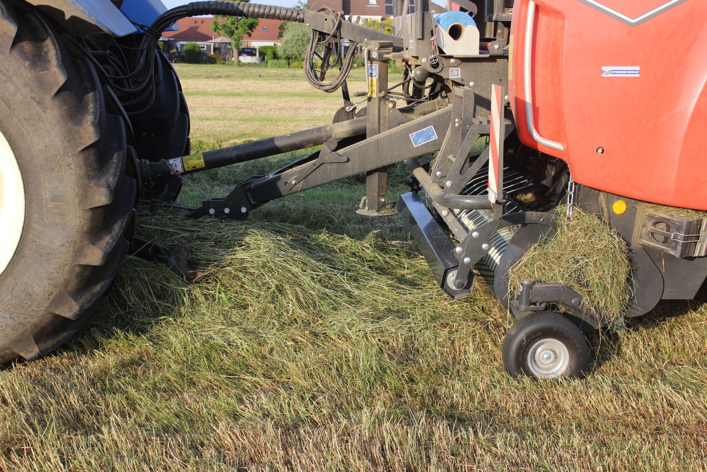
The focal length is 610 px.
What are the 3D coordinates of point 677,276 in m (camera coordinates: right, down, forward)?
(1.51, 0.19, 2.86)

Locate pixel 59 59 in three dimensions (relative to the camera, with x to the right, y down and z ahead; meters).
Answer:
(-1.15, -0.69, 2.39)

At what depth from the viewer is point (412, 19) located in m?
3.39

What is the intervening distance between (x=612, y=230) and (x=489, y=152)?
0.67 meters

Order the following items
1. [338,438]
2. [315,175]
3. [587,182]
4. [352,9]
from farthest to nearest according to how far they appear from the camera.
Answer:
[352,9] > [315,175] > [587,182] > [338,438]

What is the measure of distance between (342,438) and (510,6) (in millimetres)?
2614

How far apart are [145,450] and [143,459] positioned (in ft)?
0.14

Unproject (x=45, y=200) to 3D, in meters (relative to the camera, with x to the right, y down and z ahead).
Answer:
(-1.23, -0.14, 2.45)

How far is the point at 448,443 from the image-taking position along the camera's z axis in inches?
91.4

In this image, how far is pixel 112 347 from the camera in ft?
9.52

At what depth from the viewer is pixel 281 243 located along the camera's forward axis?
3.55m

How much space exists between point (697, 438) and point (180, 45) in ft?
188

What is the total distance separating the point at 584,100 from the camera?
2.62 m

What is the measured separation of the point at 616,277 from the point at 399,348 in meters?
1.05

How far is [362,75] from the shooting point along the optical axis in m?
27.1

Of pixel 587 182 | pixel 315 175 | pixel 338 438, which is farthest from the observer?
pixel 315 175

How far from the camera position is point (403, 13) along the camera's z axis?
3.93m

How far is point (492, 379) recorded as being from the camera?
280cm

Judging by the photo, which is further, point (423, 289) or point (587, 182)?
point (423, 289)

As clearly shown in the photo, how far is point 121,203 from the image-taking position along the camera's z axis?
103 inches

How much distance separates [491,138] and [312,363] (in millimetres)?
1326

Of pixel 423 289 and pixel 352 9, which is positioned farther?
pixel 352 9

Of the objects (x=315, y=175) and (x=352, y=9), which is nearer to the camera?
(x=315, y=175)
